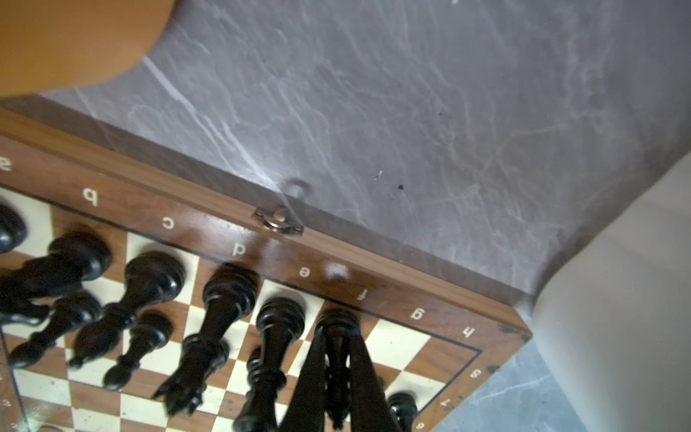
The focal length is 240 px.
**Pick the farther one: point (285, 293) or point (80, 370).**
point (80, 370)

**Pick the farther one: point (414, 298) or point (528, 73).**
point (414, 298)

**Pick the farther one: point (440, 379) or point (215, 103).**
point (440, 379)

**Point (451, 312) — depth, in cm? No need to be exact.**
10 centimetres

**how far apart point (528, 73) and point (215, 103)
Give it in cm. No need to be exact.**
10 centimetres

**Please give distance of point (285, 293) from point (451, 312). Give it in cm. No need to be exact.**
7 centimetres

